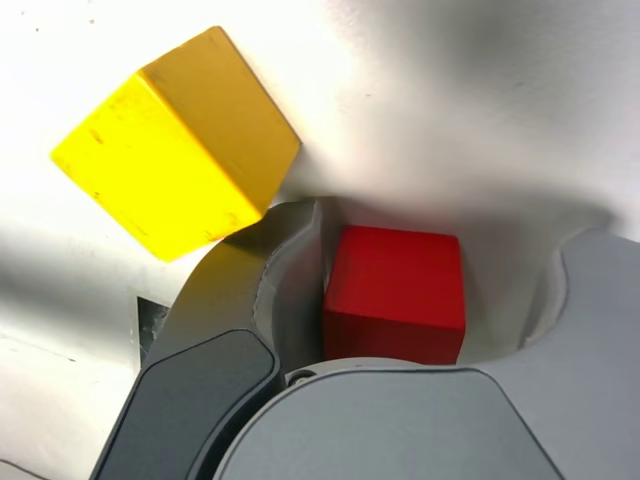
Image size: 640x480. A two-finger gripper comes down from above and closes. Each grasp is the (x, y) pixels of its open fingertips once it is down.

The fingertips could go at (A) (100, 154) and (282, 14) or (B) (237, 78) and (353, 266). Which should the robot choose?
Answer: A

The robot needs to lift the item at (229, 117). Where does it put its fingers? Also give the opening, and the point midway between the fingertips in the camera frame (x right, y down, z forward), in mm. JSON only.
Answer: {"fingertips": [[120, 10], [267, 223]], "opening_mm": 71, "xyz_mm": [-33, -32, 115]}

